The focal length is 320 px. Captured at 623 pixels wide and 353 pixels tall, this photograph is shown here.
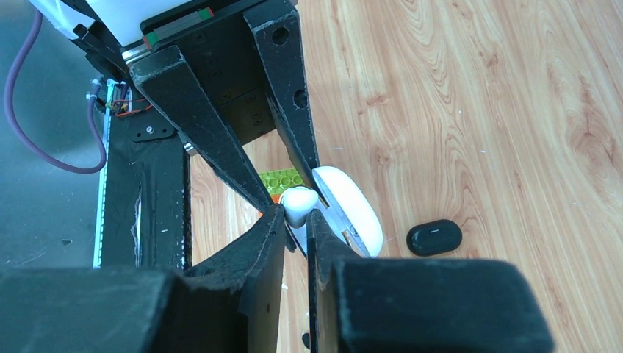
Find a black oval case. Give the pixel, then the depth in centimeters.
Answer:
(434, 237), 37.9 centimeters

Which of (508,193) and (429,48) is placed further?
(429,48)

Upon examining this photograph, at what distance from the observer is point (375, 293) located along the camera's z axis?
0.032m

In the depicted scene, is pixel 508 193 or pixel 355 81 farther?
pixel 355 81

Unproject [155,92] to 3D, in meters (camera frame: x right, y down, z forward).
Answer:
(-0.060, -0.032, 0.122)

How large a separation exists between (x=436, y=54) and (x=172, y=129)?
0.415 metres

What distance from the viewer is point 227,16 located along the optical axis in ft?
0.414

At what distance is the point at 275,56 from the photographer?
0.136 m

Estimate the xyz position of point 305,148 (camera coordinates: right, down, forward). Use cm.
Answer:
(-0.2, -1.4, 16.3)

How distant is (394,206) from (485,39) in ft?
0.982

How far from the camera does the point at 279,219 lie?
12.8cm

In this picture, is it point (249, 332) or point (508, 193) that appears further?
point (508, 193)

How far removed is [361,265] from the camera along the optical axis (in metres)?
0.034

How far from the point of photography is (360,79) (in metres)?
0.475

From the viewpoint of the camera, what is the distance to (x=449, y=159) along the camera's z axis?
0.428 metres

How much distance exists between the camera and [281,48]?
135mm

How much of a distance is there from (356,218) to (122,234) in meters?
0.409

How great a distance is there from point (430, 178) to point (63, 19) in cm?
46.7
